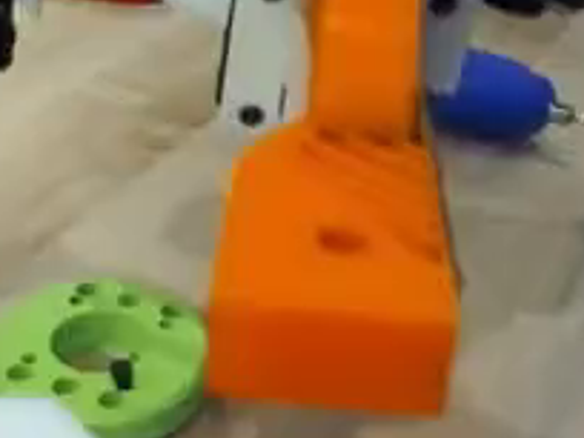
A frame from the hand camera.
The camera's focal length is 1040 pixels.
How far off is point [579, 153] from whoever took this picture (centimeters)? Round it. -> around 61 centimeters
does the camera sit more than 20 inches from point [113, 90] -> yes
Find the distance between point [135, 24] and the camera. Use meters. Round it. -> around 0.73 meters
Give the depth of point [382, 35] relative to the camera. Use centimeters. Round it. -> around 20 centimeters
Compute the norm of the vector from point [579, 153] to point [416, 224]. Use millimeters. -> around 457 millimeters
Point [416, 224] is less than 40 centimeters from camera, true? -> yes
